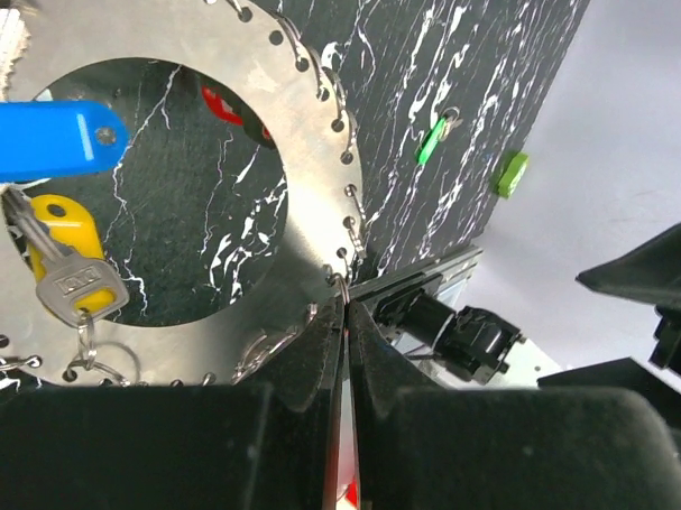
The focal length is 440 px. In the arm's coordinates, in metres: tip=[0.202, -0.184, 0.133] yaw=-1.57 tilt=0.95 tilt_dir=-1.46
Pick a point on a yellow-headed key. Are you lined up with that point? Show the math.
Yellow-headed key: at (71, 223)
Spot straight below the gripper: (298, 280)
Error right in the image ≈ -0.041 m
Error up in the image ≈ 0.027 m
Image right, in the arm's axes = (cos(yaw), sin(yaw)) = (cos(-1.57), sin(-1.57)) = (0.001, -1.000)
Image up, in the arm's axes = (-sin(yaw), cos(yaw)) = (1.000, 0.001)
Move = error right * image right + error up * image up = -0.041 * (0.001, -1.000) + 0.027 * (1.000, 0.001) = (0.027, 0.041) m
New position = tip + move = (0.202, -0.184) + (0.027, 0.041) = (0.229, -0.143) m
Distance to move = sqrt(0.027^2 + 0.041^2) = 0.049 m
Lined up (within 0.02 m)? 0.049 >= 0.02, so no
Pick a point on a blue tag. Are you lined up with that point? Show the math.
Blue tag: at (51, 139)
Spot straight below the gripper: (298, 280)
Error right in the image ≈ -0.034 m
Error up in the image ≈ 0.053 m
Image right, in the arm's axes = (cos(yaw), sin(yaw)) = (cos(-1.57), sin(-1.57)) = (0.001, -1.000)
Image up, in the arm's axes = (-sin(yaw), cos(yaw)) = (1.000, 0.001)
Move = error right * image right + error up * image up = -0.034 * (0.001, -1.000) + 0.053 * (1.000, 0.001) = (0.053, 0.034) m
New position = tip + move = (0.202, -0.184) + (0.053, 0.034) = (0.255, -0.150) m
Distance to move = sqrt(0.053^2 + 0.034^2) = 0.063 m
Lined up (within 0.02 m)? 0.063 >= 0.02, so no
